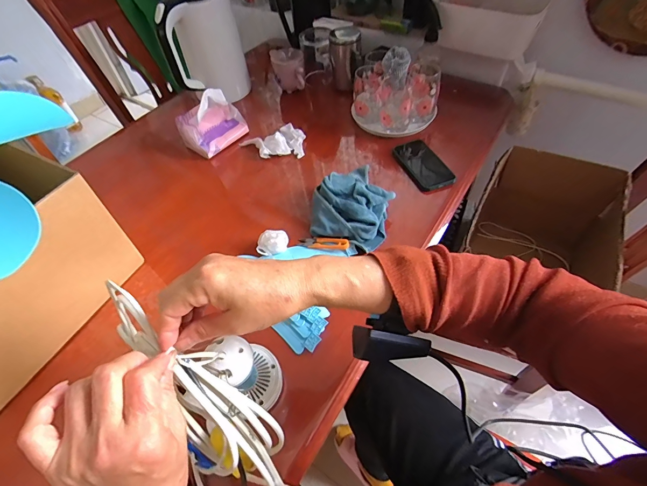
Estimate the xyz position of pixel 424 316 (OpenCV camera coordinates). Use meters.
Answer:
(0.086, 0.062, 0.290)

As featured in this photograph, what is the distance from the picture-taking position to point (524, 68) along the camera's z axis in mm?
835

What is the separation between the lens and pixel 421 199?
0.62 m

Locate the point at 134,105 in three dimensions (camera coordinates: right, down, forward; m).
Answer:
(-1.188, -0.862, 2.154)

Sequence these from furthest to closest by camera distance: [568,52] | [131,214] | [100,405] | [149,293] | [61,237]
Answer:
[568,52]
[131,214]
[149,293]
[61,237]
[100,405]

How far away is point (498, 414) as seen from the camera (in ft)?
2.86

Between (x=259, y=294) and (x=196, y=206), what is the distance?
1.566 feet

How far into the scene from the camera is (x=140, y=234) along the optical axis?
2.065 ft

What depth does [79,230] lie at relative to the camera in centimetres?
44.6

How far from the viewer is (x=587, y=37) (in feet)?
2.58

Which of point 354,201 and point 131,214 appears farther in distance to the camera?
point 131,214

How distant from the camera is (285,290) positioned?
0.881ft

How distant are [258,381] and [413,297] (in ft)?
0.74

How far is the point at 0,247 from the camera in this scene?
0.775ft

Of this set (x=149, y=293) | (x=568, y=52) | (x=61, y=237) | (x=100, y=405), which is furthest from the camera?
(x=568, y=52)

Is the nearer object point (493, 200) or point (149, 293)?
point (149, 293)

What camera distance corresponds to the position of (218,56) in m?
0.81

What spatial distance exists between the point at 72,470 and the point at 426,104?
774 millimetres

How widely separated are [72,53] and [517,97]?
1.17 metres

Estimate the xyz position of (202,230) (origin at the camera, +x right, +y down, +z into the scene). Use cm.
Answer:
(-22.9, -2.4, 64.8)

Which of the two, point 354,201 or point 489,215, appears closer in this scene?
point 354,201

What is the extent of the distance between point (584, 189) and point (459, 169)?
0.843 ft

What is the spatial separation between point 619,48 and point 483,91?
302 millimetres
